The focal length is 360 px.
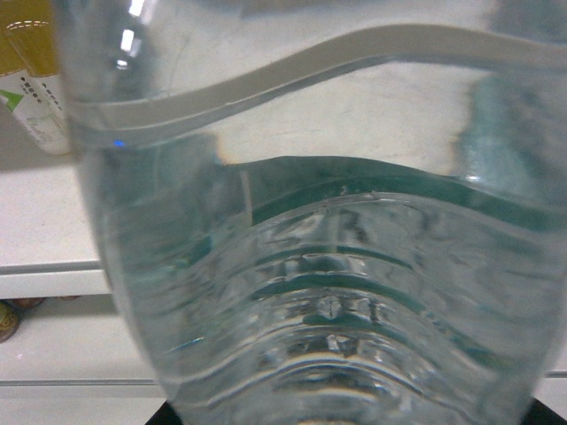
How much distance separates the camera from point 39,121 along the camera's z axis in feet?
1.229

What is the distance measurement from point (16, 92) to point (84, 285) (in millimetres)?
211

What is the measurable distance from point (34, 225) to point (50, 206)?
0.026 meters

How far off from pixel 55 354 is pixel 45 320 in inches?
3.08

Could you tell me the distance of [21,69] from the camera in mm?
335

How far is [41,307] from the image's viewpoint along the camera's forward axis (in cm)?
63.5

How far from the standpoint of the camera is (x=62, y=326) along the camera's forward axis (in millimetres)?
605

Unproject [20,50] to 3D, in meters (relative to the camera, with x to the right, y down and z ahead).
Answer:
(-0.246, -0.159, 0.321)

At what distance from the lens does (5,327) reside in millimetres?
589

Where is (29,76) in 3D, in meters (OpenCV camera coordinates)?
(-0.253, -0.143, 0.341)

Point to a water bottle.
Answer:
(319,265)

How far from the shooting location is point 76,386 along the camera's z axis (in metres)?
0.534

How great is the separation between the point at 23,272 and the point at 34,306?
0.406 metres

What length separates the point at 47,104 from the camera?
35.9cm

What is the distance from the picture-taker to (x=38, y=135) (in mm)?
386
